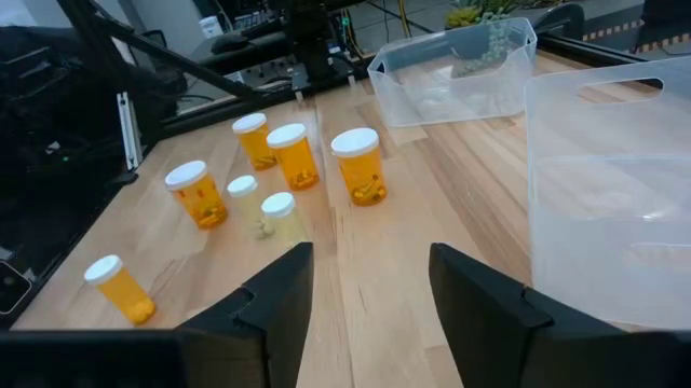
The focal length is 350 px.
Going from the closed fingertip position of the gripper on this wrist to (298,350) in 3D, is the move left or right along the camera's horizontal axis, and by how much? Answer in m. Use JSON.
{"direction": "left", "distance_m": 0.022}

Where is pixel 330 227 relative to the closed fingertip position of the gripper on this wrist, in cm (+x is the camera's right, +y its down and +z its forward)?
(-2.5, 1.2, 23.4)

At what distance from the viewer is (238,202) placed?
12.95 inches

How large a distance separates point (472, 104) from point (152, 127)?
1.993 feet

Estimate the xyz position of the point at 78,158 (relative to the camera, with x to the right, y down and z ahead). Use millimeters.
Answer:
(-551, -77, 716)

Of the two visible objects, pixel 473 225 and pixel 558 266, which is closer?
pixel 558 266

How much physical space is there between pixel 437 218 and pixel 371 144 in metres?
0.089

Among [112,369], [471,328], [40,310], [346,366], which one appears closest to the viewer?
[112,369]

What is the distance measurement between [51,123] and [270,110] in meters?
0.440

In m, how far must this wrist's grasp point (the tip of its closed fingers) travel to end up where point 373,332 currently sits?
0.154

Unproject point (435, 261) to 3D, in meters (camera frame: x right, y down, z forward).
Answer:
(0.026, 0.019, 0.101)

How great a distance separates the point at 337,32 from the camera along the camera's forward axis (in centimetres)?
70.3

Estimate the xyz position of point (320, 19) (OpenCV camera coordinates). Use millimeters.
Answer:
(-46, -322, 635)

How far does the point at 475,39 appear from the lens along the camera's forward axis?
0.535 m

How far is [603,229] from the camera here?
0.256 metres

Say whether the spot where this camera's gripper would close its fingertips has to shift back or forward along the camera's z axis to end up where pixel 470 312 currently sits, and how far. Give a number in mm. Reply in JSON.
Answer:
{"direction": "back", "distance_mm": 29}

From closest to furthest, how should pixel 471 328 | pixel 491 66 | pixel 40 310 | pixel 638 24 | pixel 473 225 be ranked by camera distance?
pixel 471 328, pixel 473 225, pixel 40 310, pixel 491 66, pixel 638 24

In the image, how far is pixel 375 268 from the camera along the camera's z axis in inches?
11.26

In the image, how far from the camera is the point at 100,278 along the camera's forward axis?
0.270 metres

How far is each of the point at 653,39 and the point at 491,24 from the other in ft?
10.222

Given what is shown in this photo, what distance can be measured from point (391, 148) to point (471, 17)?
1.076ft

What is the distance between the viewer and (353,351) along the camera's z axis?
0.234m

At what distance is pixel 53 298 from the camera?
365mm

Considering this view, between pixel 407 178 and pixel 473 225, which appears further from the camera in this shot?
pixel 407 178

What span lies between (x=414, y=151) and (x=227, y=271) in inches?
9.76

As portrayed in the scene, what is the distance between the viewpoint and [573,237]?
0.842 ft

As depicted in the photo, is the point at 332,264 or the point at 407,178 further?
the point at 407,178
